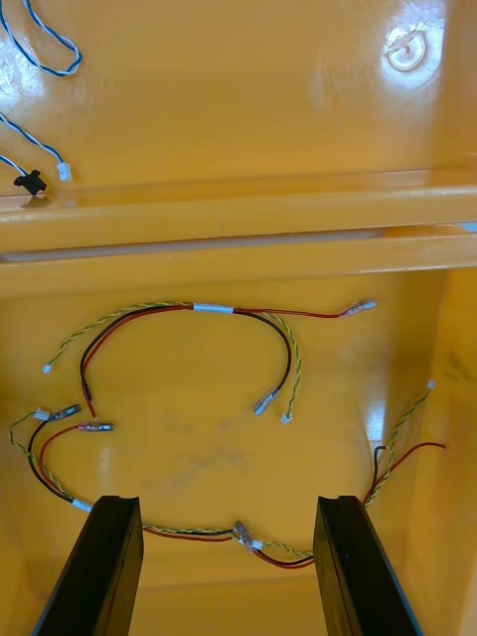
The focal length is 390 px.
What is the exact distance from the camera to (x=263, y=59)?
0.188 metres

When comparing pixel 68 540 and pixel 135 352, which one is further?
pixel 68 540

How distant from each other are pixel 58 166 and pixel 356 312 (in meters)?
0.183

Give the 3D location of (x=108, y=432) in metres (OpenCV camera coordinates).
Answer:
(-0.080, 0.076, 0.259)

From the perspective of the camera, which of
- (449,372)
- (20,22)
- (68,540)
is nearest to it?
(20,22)

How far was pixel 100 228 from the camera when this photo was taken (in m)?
0.152

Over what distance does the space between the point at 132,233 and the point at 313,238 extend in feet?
0.236

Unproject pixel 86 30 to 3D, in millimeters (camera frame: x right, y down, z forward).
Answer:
(-67, -134, 180)

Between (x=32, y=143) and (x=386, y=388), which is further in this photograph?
(x=386, y=388)

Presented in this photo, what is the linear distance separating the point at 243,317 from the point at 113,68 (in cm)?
14.4

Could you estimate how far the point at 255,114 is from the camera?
0.645 feet

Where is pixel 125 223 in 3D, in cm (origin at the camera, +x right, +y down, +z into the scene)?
(-4.0, -3.7, 15.2)

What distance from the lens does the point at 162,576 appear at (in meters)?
0.312

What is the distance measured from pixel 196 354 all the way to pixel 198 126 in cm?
12.7

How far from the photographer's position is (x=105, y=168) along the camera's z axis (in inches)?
7.96

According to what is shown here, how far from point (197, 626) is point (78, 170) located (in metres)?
0.328

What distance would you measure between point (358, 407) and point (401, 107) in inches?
7.07

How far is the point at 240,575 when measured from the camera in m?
0.314

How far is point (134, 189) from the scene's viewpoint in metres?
0.203

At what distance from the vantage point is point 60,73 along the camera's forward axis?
185 millimetres

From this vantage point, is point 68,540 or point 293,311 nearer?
point 293,311

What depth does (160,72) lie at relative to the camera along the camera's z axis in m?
0.188

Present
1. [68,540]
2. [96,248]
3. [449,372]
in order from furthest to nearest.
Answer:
[68,540] > [449,372] > [96,248]
